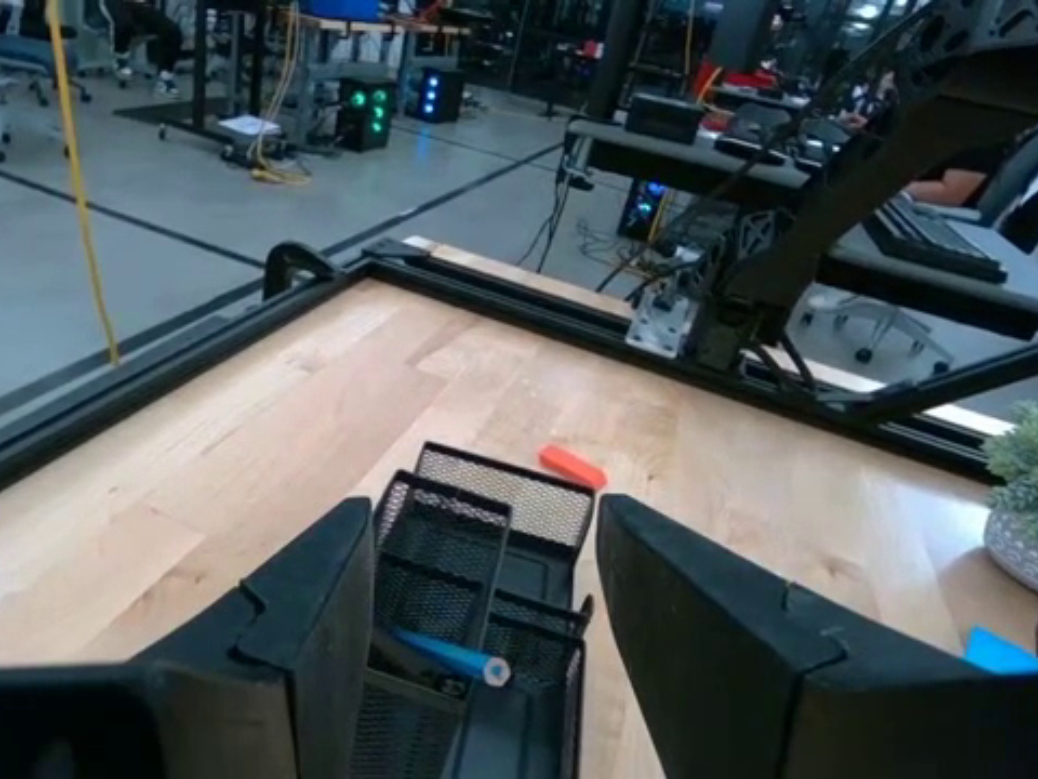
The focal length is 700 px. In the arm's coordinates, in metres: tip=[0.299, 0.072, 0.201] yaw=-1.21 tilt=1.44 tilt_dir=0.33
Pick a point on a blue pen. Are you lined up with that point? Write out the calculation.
Blue pen: pixel (450, 654)
Going straight down, the gripper lands: below the picture
Offset right in the picture: about 0.018 m
Offset up in the picture: about 0.066 m
Picture right, in the arm's axes = (cos(yaw), sin(yaw)) = (cos(-1.21), sin(-1.21)) = (0.353, -0.936)
Picture up, in the arm's axes = (-sin(yaw), cos(yaw)) = (0.936, 0.353)
Move = offset right * picture right + offset up * picture up = 0.018 * (0.353, -0.936) + 0.066 * (0.936, 0.353) = (0.068, 0.006) m
Target = tip + move = (0.299, 0.072) + (0.068, 0.006) = (0.367, 0.078) m
Length of the move = sqrt(0.068^2 + 0.006^2) = 0.068 m
Lined up (within 0.02 m)? 0.068 >= 0.02, so no
